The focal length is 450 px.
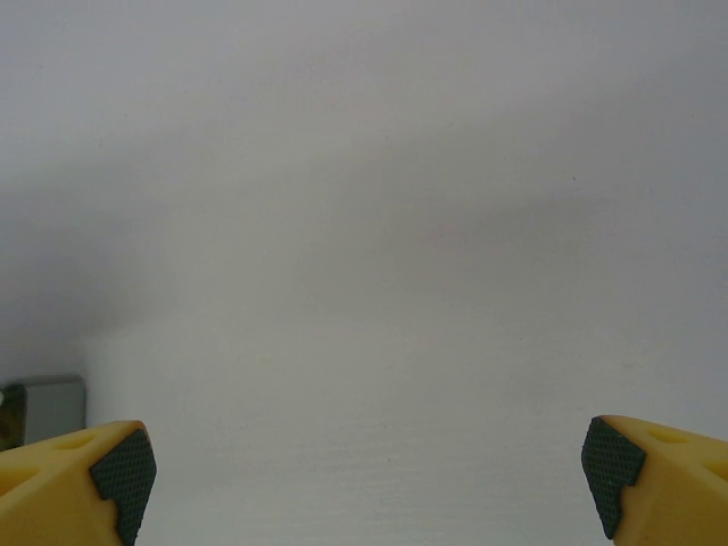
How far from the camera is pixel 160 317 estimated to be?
25.8 cm

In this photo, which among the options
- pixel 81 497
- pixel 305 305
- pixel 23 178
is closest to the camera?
pixel 81 497

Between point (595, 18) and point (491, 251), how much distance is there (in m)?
0.13

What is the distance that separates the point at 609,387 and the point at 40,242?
35.2 cm

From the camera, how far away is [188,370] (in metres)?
0.24

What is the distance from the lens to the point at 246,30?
29.0 centimetres

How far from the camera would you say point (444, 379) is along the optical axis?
8.03 inches

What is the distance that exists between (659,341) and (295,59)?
24.7 centimetres

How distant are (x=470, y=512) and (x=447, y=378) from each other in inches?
2.22

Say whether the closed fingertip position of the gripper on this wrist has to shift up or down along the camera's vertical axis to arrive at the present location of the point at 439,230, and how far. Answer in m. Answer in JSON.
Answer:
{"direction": "up", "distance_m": 0.057}

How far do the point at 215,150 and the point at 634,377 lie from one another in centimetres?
25.4

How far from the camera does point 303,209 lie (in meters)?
0.25

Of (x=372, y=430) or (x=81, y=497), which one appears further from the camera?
(x=372, y=430)

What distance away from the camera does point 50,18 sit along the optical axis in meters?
0.36

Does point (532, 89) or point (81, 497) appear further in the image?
point (532, 89)

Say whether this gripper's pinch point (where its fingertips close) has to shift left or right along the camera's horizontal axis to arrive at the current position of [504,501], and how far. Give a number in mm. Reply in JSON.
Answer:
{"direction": "right", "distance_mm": 57}

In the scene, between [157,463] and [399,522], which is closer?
[399,522]

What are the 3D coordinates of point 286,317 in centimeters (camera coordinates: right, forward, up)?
(-4.2, 23.4, -2.4)

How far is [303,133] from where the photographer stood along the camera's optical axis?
258 mm

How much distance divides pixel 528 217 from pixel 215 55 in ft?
0.75

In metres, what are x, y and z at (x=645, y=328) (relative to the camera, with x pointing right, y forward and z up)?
(0.117, 0.185, -0.023)

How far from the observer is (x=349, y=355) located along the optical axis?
8.64 inches

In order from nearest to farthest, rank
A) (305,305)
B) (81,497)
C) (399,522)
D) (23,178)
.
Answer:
(81,497), (399,522), (305,305), (23,178)

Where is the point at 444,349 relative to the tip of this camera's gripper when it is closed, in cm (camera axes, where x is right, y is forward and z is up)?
(3.5, 11.3, 0.0)

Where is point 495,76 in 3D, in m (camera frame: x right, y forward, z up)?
(0.067, 0.231, 0.102)

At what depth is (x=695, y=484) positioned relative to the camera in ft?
0.21

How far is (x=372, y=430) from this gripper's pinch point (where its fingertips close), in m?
0.12
